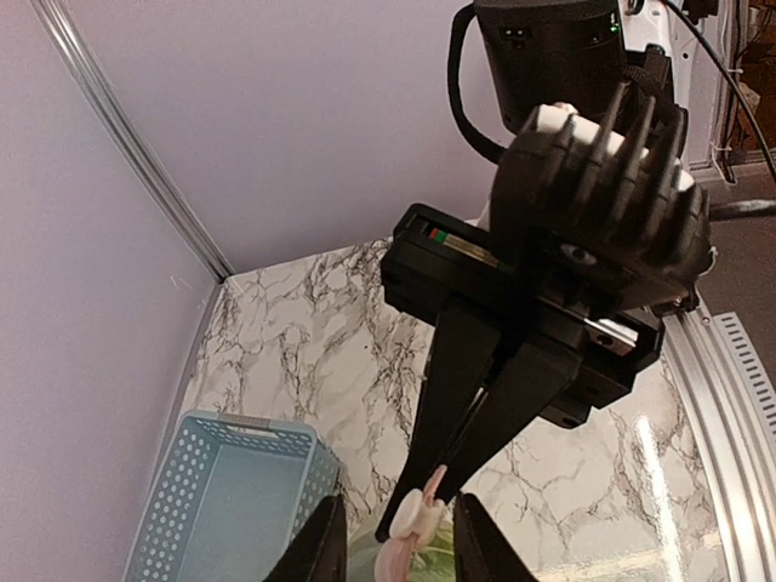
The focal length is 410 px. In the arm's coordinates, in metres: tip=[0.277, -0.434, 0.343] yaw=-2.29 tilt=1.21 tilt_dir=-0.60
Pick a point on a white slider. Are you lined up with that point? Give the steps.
White slider: at (424, 515)
Going straight down, the gripper lands at: (415, 524)
Offset right in the picture ≈ 0.002 m
Offset up in the picture ≈ 0.002 m
Picture right, in the arm's axes = (cos(yaw), sin(yaw)) = (cos(-2.29), sin(-2.29)) = (-0.659, -0.752)
Picture up, in the arm's axes = (-sin(yaw), cos(yaw)) = (0.752, -0.659)
Move = offset right * picture right + offset up * picture up = 0.002 * (-0.659, -0.752) + 0.002 * (0.752, -0.659) = (0.000, -0.003) m
Target = tip + move = (0.277, -0.434) + (0.000, -0.003) = (0.277, -0.437) m
Distance to move = sqrt(0.000^2 + (-0.003)^2) = 0.003 m
Lined up (within 0.02 m)? 0.003 < 0.02, so yes
